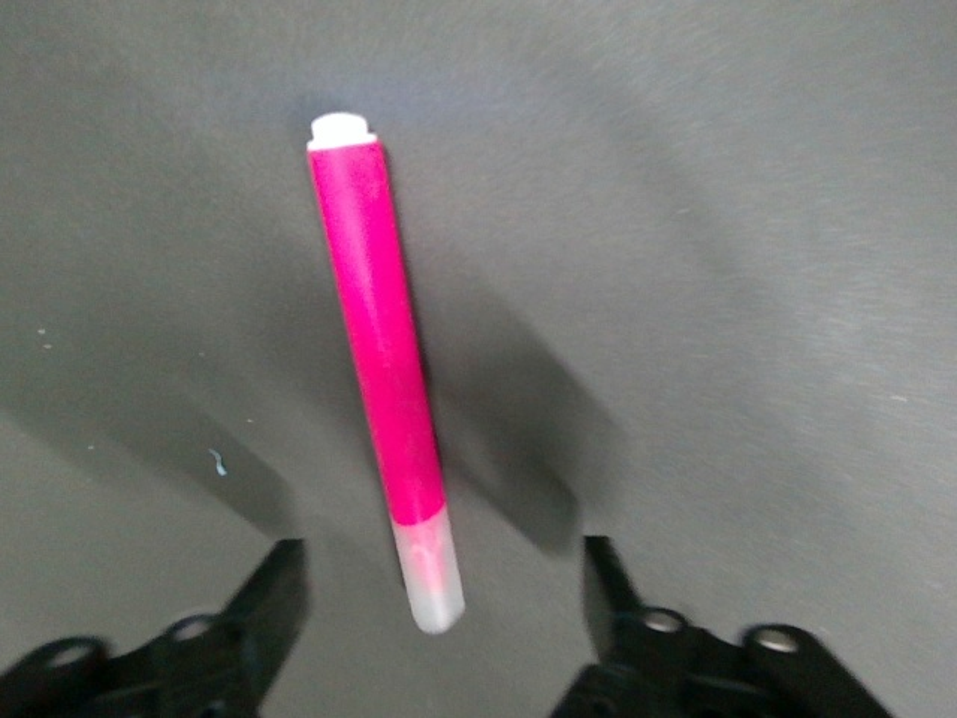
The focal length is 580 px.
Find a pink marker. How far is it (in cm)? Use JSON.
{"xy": [347, 157], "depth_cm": 12.0}
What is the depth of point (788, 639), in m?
0.100
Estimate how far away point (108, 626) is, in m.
0.190
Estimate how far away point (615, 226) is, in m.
0.131
